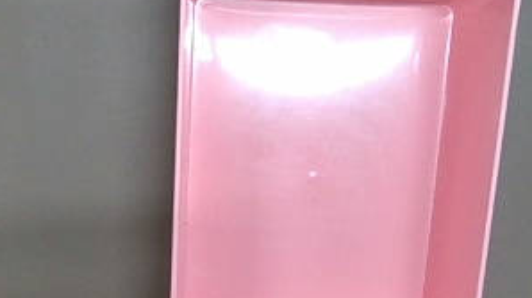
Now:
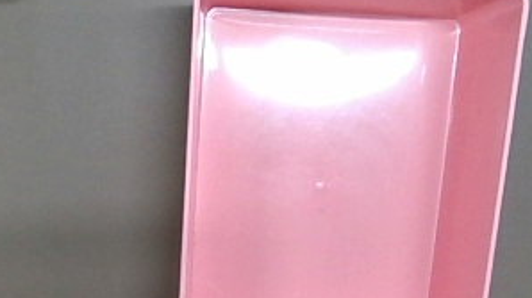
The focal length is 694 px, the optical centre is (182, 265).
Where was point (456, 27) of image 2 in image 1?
[449, 12]
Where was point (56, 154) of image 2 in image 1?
[45, 147]
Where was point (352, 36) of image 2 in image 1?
[344, 23]
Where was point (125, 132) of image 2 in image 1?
[115, 124]
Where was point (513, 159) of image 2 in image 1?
[508, 146]
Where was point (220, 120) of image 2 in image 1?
[211, 110]
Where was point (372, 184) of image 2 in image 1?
[365, 173]
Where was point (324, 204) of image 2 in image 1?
[317, 194]
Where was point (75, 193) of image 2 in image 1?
[66, 186]
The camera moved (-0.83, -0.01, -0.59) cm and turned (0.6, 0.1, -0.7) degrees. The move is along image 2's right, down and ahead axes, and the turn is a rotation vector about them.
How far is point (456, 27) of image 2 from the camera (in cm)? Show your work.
Same point in image 1: (449, 12)
Lens distortion: small
Corrected for the turn = (449, 12) rotated by (-0.6, -0.1, 0.7) degrees = (450, 24)
Parallax in x = 450 - 456 = -6 px, too small to triangulate
Estimated depth ≈ 58.6 cm
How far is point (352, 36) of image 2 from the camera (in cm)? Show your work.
Same point in image 1: (344, 23)
Lens distortion: small
Corrected for the turn = (344, 23) rotated by (-0.6, -0.1, 0.7) degrees = (345, 33)
Parallax in x = 345 - 352 = -7 px, too small to triangulate
Estimated depth ≈ 59.1 cm
